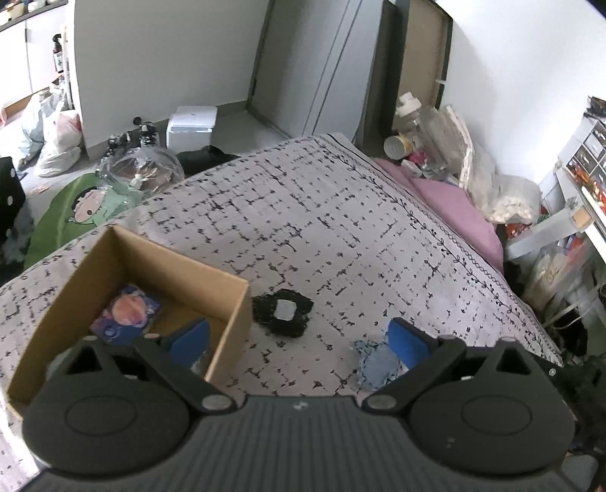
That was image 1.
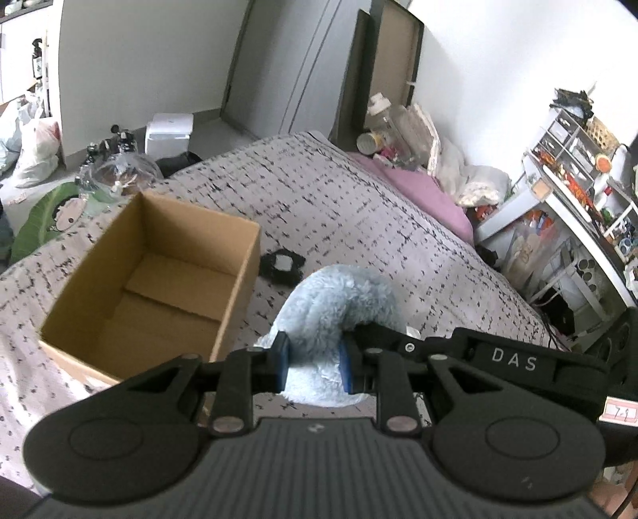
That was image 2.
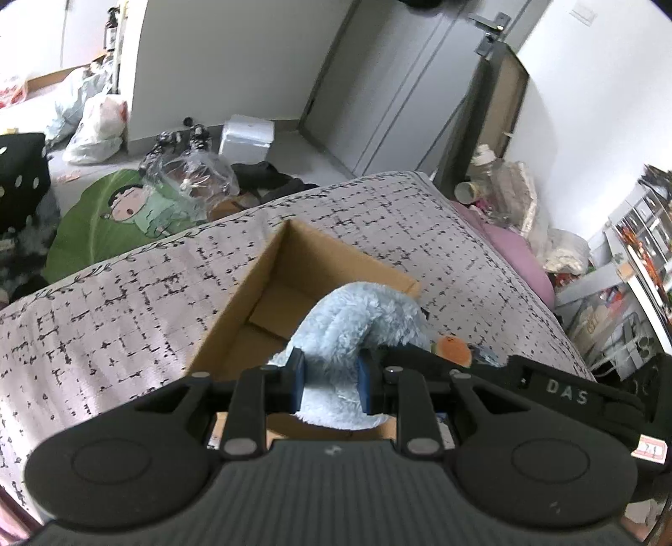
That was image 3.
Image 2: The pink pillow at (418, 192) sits 65.8cm from the camera.
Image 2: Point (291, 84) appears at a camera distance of 116.0cm.
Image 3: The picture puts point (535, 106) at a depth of 77.0cm.
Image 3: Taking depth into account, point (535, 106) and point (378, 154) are 72.1cm apart.
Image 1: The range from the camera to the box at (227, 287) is 23.3cm.
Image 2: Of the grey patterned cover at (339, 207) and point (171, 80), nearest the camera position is the grey patterned cover at (339, 207).
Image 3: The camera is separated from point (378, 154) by 130.3cm.
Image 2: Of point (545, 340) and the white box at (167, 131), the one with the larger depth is the white box at (167, 131).
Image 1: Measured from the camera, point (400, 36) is 46.2cm away.
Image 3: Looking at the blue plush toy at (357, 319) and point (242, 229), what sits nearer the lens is the blue plush toy at (357, 319).
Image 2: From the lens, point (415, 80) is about 86.3cm away.
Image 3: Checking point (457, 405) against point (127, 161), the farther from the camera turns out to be point (127, 161).
